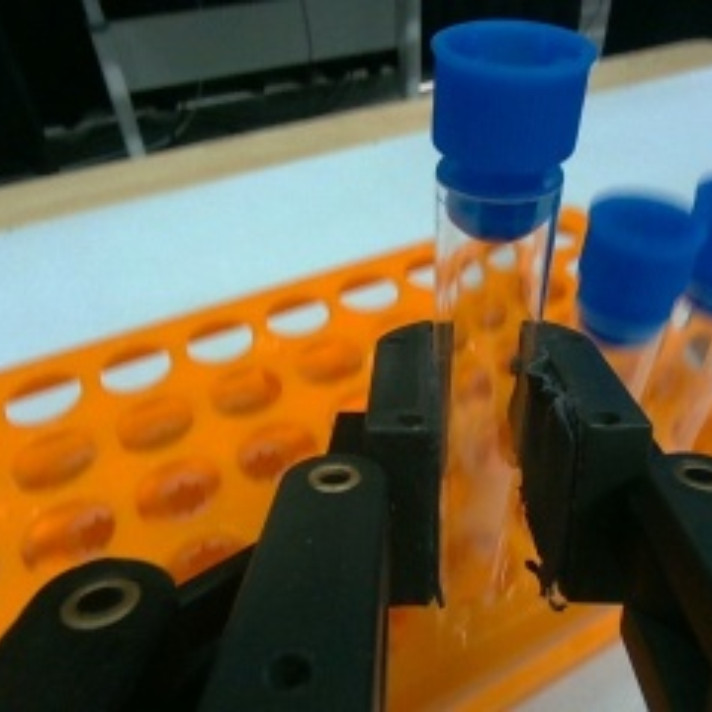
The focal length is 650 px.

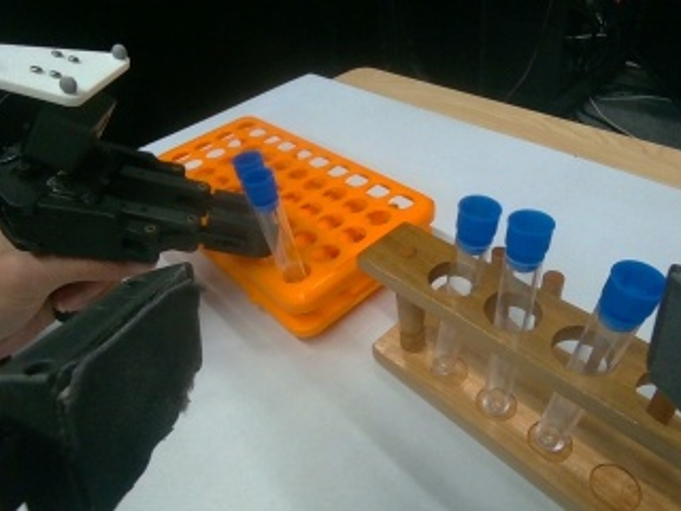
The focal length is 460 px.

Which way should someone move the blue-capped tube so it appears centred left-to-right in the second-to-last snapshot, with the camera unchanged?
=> Left
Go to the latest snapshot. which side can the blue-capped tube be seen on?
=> Right
